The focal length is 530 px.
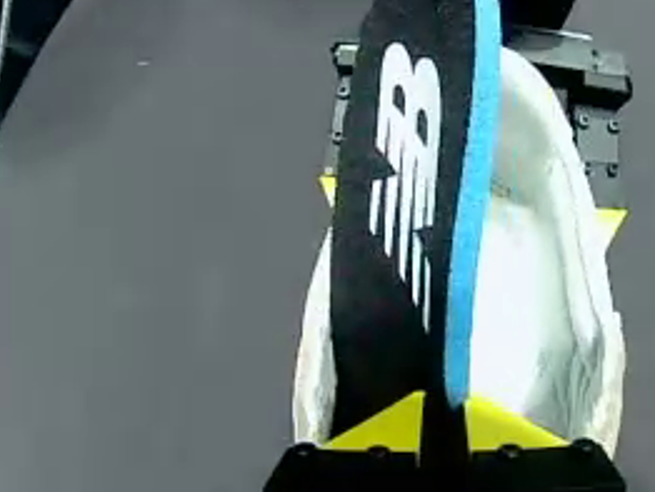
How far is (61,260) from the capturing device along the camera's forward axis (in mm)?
279

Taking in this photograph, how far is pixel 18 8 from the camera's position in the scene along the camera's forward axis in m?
1.335

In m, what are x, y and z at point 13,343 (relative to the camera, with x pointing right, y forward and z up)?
(-0.182, 0.262, -0.057)

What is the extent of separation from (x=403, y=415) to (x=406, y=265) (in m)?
0.034

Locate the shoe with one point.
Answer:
(563,340)

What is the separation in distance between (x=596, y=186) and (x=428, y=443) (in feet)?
0.486

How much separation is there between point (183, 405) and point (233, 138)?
0.147 metres

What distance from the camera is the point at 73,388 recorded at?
0.244 metres

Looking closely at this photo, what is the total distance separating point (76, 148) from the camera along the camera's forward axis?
316 millimetres

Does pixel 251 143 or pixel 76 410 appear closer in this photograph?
pixel 76 410

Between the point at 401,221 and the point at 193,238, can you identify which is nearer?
the point at 401,221

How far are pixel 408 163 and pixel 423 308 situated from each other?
34 millimetres

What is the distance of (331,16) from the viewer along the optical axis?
32.9 cm

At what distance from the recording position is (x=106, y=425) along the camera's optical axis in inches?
9.14

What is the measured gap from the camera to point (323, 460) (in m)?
0.091

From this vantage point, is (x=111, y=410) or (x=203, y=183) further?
(x=203, y=183)

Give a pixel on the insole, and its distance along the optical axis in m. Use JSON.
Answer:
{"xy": [413, 163], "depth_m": 0.118}

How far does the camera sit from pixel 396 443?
0.309ft

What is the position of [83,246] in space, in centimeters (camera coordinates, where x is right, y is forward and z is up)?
(-14.0, 28.0, -0.2)
